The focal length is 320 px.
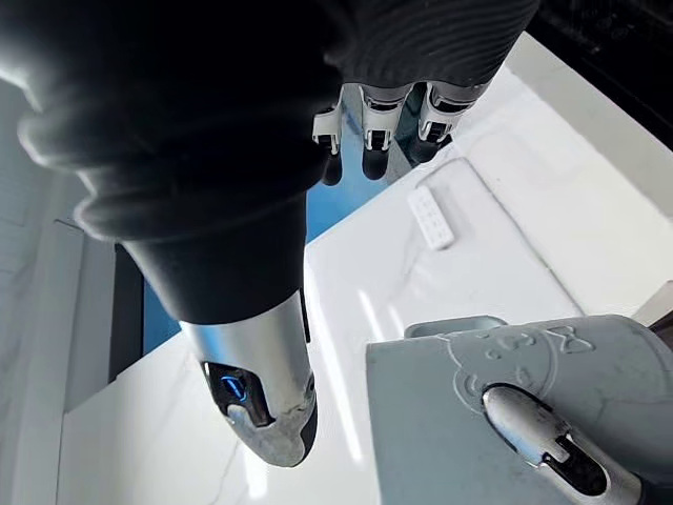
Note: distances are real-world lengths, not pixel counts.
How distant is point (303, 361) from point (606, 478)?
96 mm

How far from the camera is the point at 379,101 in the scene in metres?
0.126

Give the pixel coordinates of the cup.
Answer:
(463, 405)

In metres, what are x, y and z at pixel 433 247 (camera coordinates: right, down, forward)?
(0.309, -0.049, 0.916)

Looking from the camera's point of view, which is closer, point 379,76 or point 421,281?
point 379,76

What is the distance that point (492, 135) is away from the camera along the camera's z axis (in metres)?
0.557

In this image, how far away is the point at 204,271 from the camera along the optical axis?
0.055 meters

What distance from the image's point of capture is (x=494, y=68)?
0.307 feet

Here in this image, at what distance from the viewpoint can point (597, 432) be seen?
0.100 meters

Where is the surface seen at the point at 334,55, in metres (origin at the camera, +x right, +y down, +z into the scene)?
(0.002, -0.041, 0.062)

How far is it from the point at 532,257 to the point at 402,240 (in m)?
0.350

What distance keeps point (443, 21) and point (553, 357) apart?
11.1 cm

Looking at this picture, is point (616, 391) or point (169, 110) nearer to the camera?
point (169, 110)

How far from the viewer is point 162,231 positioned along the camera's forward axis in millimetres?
49

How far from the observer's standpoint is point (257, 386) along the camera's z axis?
70mm

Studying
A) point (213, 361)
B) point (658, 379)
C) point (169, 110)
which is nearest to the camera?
point (169, 110)

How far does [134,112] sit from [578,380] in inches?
5.56

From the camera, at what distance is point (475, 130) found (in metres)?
0.629
